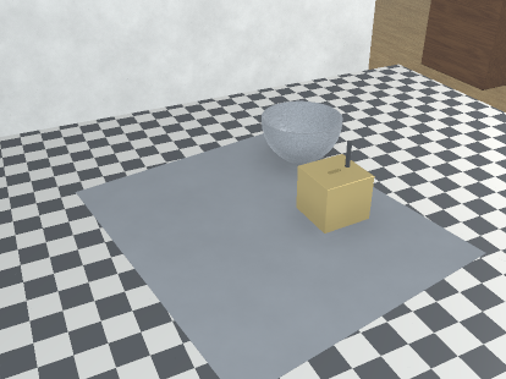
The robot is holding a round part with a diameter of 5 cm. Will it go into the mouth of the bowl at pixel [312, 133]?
yes
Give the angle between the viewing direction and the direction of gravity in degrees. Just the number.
58
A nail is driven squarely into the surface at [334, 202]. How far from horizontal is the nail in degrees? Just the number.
0
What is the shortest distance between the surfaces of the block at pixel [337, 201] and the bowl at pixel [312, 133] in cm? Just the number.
6
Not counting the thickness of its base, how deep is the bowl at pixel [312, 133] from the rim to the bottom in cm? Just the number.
5
